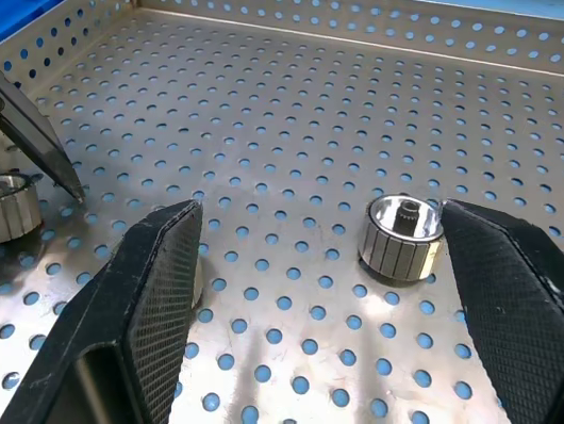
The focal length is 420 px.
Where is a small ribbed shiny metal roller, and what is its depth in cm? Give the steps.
Location: (400, 245)
Edges: (393, 278), (412, 197)
Size in the image = √((412 - 393)² + (278 - 197)²) = 83 px
Real size ≈ 3.7 cm
Distance from the camera = focal length · real size / size in the image = 420 · 3.7 / 83 = 18.7 cm
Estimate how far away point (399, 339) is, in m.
0.17
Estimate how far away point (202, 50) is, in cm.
32.2
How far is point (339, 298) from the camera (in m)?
0.18
